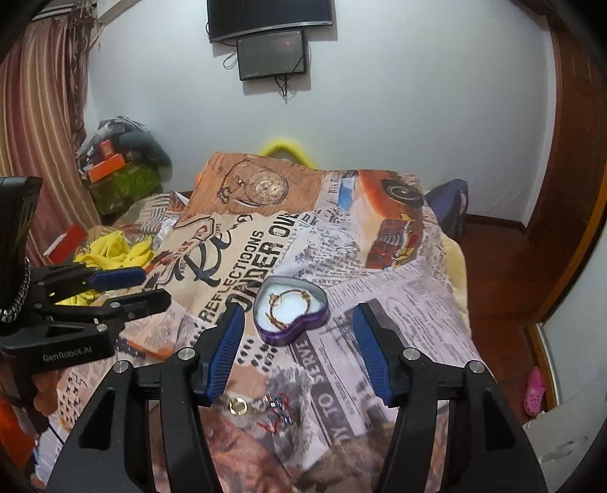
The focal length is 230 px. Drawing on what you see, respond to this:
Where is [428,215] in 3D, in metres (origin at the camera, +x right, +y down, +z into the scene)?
(0.376, -0.100, 0.585)

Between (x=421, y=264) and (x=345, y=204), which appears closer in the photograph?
(x=421, y=264)

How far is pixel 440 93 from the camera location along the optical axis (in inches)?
38.02

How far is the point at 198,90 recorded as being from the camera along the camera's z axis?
118.2 centimetres

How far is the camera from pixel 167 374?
0.06 metres

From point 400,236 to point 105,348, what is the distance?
508 millimetres

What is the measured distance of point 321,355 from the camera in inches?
10.21

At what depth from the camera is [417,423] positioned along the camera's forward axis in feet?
0.14

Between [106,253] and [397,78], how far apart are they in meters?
1.60

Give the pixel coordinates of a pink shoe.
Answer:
[535, 390]

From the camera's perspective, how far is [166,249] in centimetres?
58.0

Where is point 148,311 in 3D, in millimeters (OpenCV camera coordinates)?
(-105, 43, 139)

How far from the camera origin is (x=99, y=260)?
1.643 feet

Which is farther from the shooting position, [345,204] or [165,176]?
[165,176]

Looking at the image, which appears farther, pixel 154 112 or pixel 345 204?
pixel 154 112

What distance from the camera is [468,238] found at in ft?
4.39

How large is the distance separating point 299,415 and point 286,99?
1460 millimetres

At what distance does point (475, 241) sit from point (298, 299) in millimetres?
1623
